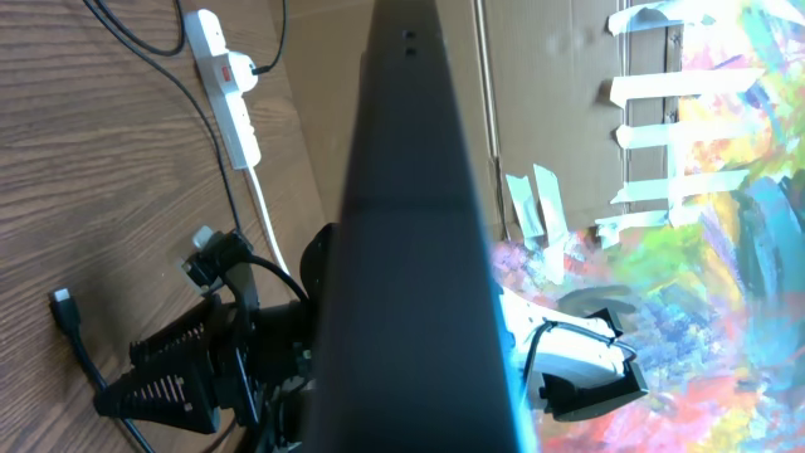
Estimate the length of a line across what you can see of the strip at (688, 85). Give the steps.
Real size ≈ 33.7 cm
Edge pixels: (610, 93), (756, 80)
Apparent size = √((756 - 610)² + (93 - 80)²) = 147 px
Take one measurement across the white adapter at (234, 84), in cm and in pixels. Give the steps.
Real size ≈ 6.7 cm
Edge pixels: (208, 94), (257, 77)
Apparent size = √((257 - 208)² + (94 - 77)²) = 52 px
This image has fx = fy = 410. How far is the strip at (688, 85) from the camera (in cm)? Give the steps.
Distance from the camera = focal length × real size / apparent size = 410 × 33.7 / 147 = 94.0 cm
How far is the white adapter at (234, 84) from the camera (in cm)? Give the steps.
Distance from the camera = focal length × real size / apparent size = 410 × 6.7 / 52 = 52.8 cm
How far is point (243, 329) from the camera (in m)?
0.289
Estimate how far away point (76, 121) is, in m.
0.325
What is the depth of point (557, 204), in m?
1.036
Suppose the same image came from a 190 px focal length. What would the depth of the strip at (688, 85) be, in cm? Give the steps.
Distance from the camera = focal length × real size / apparent size = 190 × 33.7 / 147 = 43.6 cm
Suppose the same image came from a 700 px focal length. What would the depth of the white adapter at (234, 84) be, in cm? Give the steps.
Distance from the camera = focal length × real size / apparent size = 700 × 6.7 / 52 = 90.2 cm
